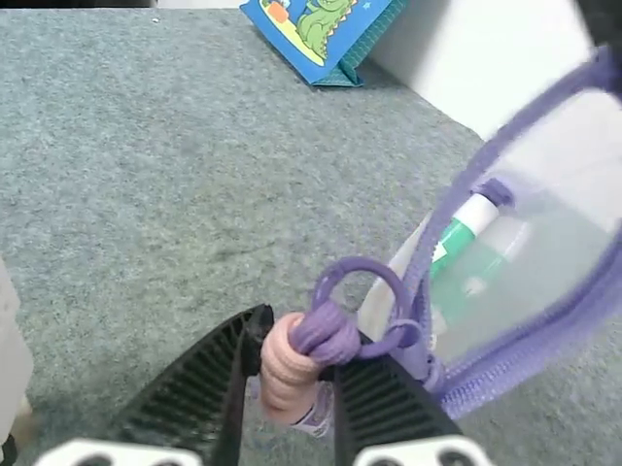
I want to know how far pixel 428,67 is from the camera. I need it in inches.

about 21.6 inches

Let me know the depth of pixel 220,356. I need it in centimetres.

about 10.1 centimetres

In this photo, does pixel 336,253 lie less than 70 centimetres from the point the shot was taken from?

yes

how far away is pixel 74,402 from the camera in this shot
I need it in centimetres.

about 21.8 centimetres

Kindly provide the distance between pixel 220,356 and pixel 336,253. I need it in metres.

about 0.236 metres

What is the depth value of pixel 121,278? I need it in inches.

about 10.8 inches

